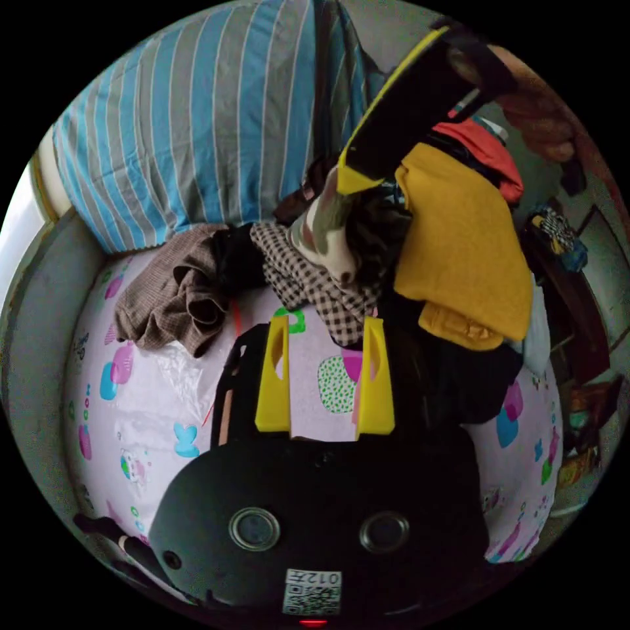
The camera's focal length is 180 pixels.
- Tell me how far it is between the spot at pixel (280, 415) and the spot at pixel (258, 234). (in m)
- 0.371 metres or so.
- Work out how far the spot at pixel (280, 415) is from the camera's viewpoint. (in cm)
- The depth is 6.6 centimetres.
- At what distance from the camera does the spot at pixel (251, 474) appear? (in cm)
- It's about 4.1 centimetres away.
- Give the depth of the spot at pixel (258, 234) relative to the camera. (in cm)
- Depth: 34.9 centimetres.
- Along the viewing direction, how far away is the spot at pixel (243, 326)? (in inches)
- The camera is 12.5 inches from the spot at pixel (243, 326).
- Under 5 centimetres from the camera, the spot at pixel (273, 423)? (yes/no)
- no
